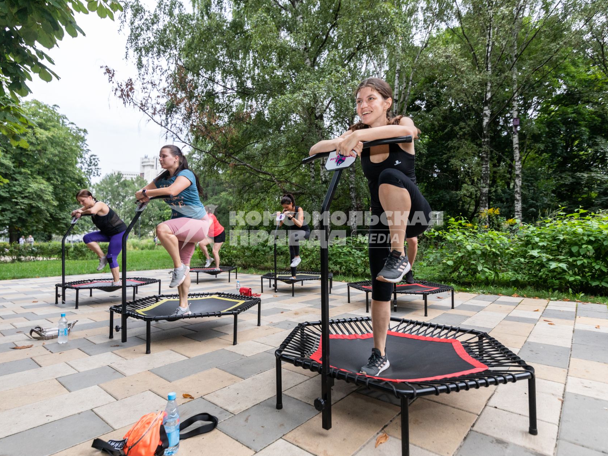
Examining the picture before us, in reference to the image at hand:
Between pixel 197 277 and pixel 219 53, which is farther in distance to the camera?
pixel 219 53

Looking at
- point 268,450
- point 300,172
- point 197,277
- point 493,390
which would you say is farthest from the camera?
point 300,172

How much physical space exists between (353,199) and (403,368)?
28.1 feet

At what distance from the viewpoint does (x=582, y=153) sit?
12839 mm

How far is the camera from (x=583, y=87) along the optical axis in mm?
12236

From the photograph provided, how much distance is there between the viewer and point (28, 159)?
16.6 metres

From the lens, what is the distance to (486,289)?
5.04 metres

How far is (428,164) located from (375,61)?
5724 millimetres

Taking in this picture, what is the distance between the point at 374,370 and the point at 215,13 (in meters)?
11.5

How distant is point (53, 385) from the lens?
6.00ft

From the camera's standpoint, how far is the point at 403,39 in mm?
9380

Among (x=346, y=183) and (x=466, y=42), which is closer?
(x=346, y=183)

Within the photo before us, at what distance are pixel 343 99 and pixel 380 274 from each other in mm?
7784

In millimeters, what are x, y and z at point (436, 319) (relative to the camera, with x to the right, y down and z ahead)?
(1373, 955, 3335)

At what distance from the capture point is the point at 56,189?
57.1 feet

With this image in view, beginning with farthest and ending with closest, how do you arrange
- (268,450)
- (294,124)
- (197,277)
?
(294,124) → (197,277) → (268,450)

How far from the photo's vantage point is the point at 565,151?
13253mm

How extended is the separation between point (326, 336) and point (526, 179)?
49.4 feet

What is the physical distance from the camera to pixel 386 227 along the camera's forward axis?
1.69 meters

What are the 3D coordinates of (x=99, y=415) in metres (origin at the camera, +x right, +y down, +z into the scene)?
(-0.95, 0.87, 1.48)

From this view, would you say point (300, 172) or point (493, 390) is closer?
point (493, 390)

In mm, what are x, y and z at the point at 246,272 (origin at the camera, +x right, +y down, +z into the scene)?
(-1547, 1187, 8568)

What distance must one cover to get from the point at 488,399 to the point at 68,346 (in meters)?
2.98
